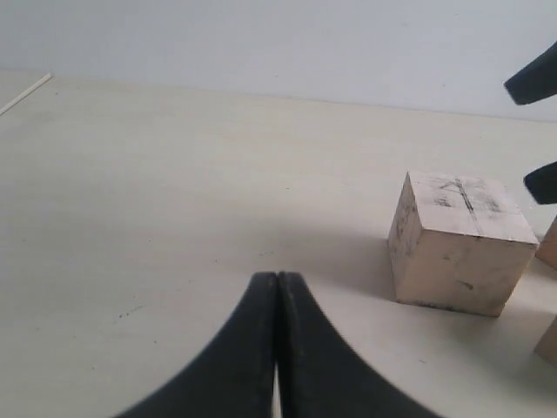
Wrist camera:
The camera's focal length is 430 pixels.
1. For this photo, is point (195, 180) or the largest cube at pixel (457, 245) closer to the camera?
The largest cube at pixel (457, 245).
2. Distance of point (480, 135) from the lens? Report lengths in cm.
60.2 centimetres.
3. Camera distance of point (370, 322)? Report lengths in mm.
320 millimetres.
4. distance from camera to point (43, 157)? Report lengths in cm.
48.5 centimetres.
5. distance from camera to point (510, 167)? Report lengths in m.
0.533 metres.
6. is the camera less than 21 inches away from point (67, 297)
Yes.
